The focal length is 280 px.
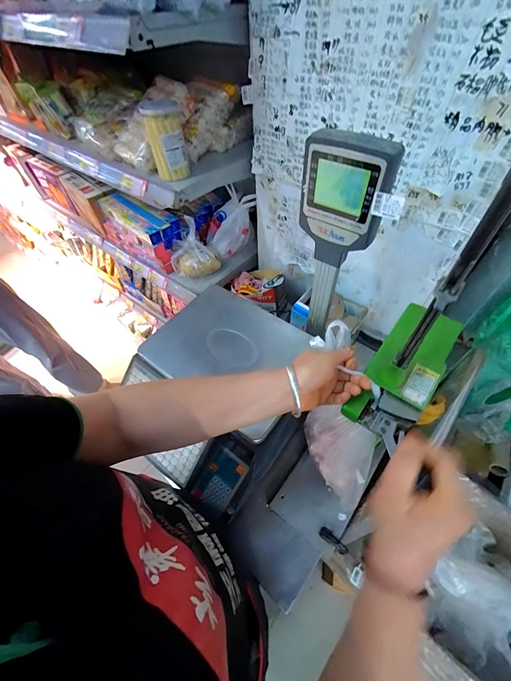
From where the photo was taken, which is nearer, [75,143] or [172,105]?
[172,105]

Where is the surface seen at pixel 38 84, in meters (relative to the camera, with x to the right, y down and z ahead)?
(-0.579, -0.684, 0.754)

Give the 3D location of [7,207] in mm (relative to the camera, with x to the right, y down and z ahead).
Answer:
(-1552, -831, 1771)

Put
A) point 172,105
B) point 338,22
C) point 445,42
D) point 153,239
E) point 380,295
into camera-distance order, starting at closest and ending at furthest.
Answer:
1. point 445,42
2. point 338,22
3. point 172,105
4. point 380,295
5. point 153,239

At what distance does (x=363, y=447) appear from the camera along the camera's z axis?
17.93 inches

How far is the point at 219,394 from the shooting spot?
14.16 inches

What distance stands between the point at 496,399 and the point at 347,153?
706 mm

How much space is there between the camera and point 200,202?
3.132 ft

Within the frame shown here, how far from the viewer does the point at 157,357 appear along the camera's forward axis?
633 millimetres

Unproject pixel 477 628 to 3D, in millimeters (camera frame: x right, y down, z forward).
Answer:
(477, 618, 606)

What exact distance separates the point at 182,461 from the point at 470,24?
0.800m

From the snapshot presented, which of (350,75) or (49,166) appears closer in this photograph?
(350,75)

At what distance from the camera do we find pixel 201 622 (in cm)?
20.3

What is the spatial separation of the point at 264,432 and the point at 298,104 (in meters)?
0.634

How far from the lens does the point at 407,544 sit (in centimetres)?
24.7

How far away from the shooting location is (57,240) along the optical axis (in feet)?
4.736

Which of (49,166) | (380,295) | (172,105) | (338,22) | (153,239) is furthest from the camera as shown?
(49,166)

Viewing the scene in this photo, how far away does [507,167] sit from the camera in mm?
427

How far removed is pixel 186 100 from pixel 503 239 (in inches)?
28.90

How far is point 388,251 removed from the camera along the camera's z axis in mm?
643

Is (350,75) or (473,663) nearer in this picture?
(350,75)

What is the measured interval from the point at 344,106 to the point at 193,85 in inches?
13.37

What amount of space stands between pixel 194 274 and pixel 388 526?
2.571 feet
